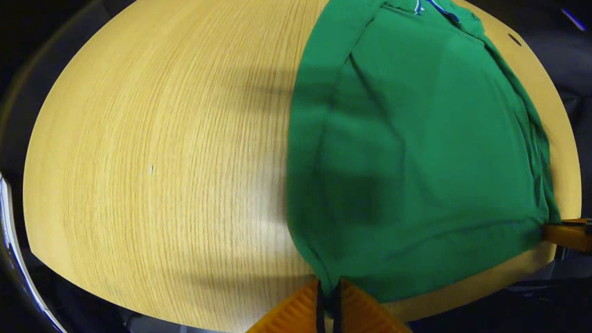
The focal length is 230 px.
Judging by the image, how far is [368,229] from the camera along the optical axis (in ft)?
0.477

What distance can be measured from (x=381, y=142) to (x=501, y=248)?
185mm

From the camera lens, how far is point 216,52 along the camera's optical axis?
0.170 metres

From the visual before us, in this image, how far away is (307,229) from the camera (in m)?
0.146

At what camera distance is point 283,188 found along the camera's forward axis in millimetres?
154

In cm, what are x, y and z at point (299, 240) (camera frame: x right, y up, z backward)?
(0.1, -5.7, -14.4)

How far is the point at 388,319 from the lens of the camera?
7.6 centimetres

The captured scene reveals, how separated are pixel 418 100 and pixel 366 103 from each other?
5.2 cm

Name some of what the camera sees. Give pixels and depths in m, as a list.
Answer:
- bare wood-grain desk (168, 149): 0.152 m

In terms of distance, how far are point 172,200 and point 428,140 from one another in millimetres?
208

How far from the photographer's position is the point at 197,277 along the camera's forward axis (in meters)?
0.139

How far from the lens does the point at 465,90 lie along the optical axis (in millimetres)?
170

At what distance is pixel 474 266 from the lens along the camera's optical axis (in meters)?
0.137

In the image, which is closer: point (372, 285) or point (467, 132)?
point (372, 285)

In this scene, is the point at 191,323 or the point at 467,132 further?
the point at 467,132

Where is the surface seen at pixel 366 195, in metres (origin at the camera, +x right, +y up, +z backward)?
(0.050, -0.023, -0.150)

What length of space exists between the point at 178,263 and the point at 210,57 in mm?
196

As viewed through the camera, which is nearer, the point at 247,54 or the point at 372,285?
the point at 372,285
